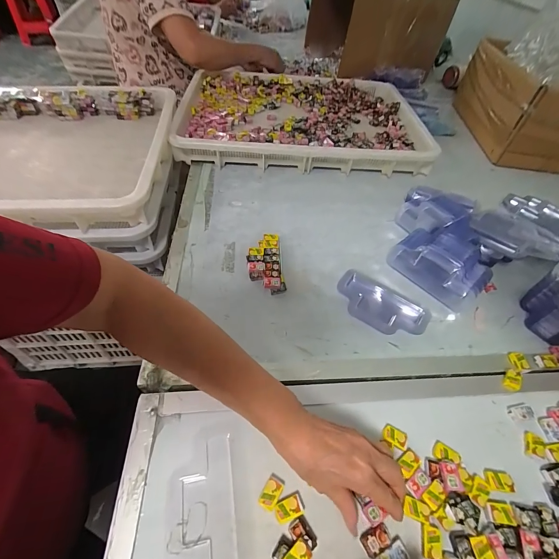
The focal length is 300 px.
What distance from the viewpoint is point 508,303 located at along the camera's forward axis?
49.4cm

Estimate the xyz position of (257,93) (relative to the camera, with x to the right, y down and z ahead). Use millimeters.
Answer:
(-69, -571, 909)

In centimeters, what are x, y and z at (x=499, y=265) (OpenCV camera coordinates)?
(40.8, -2.6, 54.8)

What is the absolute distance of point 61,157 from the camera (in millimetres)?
673

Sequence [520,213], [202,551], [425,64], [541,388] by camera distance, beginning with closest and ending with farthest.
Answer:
[202,551] → [541,388] → [520,213] → [425,64]

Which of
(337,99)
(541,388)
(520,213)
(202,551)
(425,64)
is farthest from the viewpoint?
(425,64)

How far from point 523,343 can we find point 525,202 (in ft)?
1.211

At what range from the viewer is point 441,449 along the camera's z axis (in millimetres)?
336

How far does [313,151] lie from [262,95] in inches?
15.35

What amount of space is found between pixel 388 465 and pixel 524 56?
3.706ft

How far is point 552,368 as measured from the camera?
1.370 ft

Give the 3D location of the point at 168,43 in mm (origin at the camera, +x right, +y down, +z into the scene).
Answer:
(-318, -675, 846)

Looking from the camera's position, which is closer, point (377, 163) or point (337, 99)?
point (377, 163)

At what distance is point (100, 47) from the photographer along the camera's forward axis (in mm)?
1197

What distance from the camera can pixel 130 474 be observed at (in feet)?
1.010

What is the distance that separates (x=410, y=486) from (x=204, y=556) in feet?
0.704

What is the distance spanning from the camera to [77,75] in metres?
1.273

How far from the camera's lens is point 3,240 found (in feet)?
0.654

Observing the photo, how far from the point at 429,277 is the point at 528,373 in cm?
18.1

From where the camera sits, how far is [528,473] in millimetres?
332

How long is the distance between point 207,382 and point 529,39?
1.262 metres

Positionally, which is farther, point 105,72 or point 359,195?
point 105,72

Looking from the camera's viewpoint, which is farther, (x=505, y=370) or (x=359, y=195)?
(x=359, y=195)
